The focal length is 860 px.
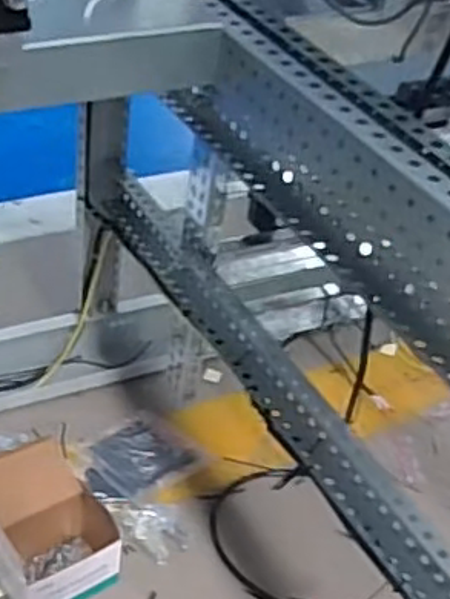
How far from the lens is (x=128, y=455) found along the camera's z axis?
3.668ft

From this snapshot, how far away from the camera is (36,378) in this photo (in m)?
1.23

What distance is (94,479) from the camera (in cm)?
108.6

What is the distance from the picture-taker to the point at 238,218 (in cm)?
106.4

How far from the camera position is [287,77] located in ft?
2.31

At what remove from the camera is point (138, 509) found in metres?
1.06

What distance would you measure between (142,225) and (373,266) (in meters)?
0.44

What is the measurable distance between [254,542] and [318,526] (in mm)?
87

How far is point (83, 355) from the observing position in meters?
1.28

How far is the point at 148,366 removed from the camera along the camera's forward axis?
128.2cm

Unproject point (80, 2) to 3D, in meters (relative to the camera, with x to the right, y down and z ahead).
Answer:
(-0.120, -0.236, 0.746)

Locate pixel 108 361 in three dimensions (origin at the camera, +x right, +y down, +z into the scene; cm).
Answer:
(-17.7, 9.4, 129.4)

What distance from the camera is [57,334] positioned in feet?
4.10

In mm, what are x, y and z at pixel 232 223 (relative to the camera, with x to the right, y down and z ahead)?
(6, -86, 1064)

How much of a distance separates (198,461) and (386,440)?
288 mm

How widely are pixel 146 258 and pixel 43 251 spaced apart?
1.573ft
